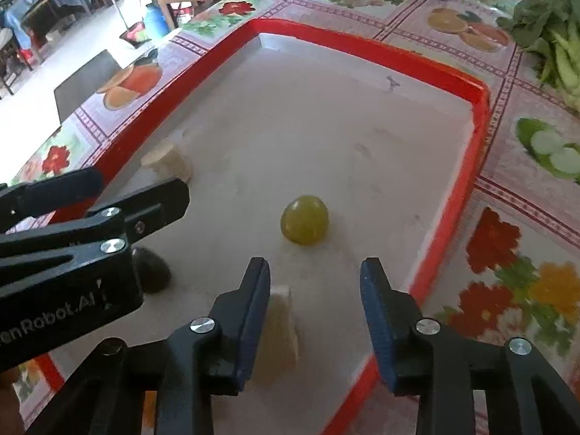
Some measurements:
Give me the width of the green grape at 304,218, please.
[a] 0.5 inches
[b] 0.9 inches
[b] 0.9 inches
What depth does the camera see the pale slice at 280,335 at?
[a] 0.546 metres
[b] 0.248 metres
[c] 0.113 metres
[c] 0.113 metres
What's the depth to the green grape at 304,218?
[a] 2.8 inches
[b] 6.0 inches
[b] 6.0 inches
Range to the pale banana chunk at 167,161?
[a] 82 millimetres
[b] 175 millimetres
[b] 175 millimetres
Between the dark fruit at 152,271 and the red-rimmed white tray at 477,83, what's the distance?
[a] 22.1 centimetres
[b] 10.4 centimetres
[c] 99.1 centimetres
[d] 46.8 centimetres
[a] 22.1 centimetres
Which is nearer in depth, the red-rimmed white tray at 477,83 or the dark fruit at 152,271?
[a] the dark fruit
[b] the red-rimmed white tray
[a] the dark fruit
